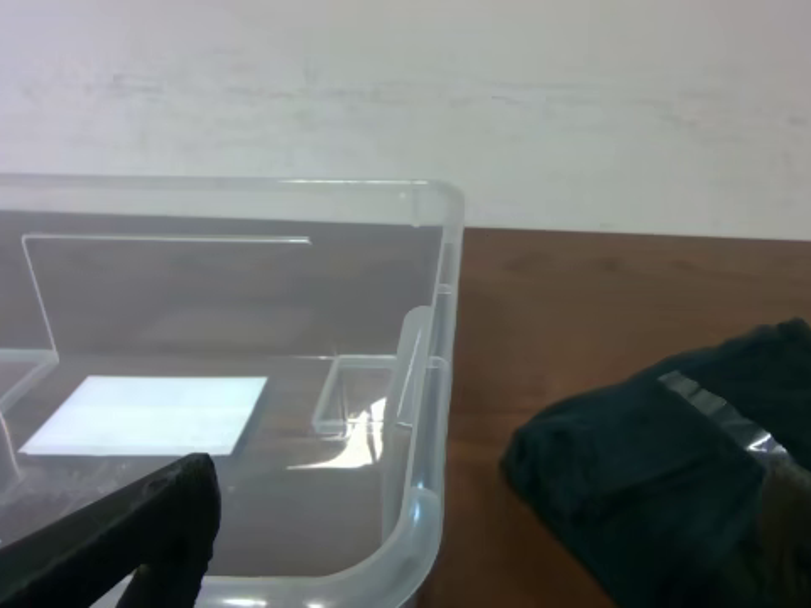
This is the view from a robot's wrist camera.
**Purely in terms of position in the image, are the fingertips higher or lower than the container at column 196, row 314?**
Lower.

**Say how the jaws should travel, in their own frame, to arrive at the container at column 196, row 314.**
Left: 7.9 inches; down: 3.7 inches; forward: 10.4 inches.

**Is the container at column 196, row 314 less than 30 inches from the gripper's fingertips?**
Yes.

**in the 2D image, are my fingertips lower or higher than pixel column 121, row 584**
Higher.

